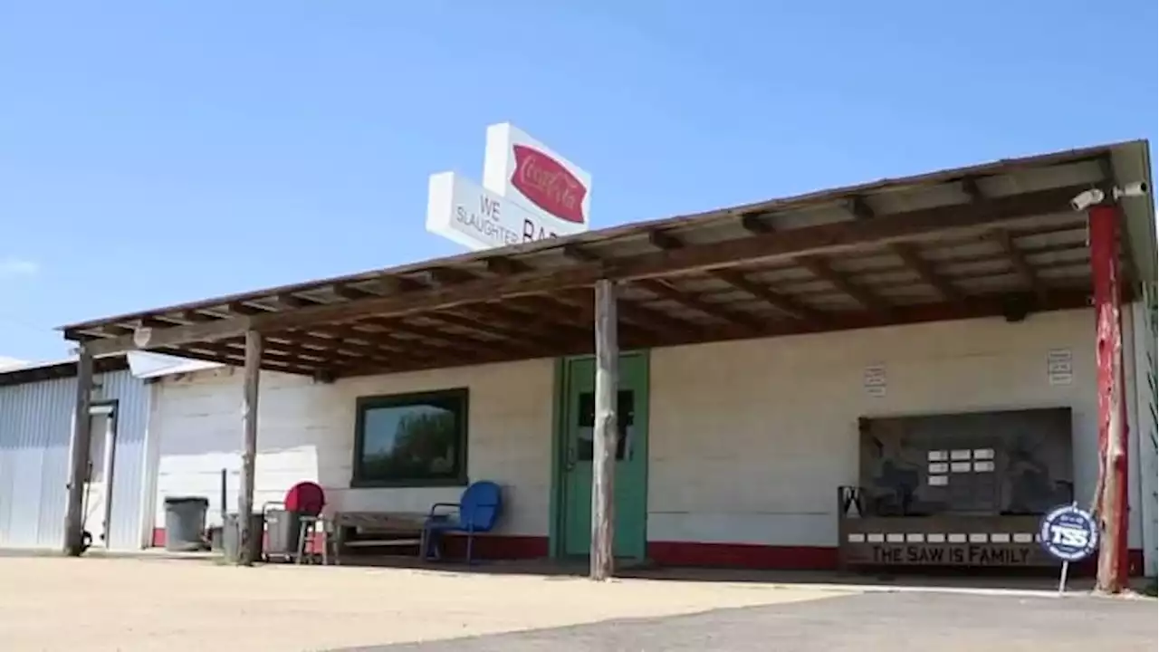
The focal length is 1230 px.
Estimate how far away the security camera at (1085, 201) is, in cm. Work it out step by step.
Edges: (1071, 206), (1104, 191)
Actual span: about 20.5 cm
Span in the image = sqrt((1104 - 1071)^2 + (206 - 191)^2) = 36 px
Depth = focal length * actual span / span in the image = 1230 * 20.5 / 36 = 700.4 cm
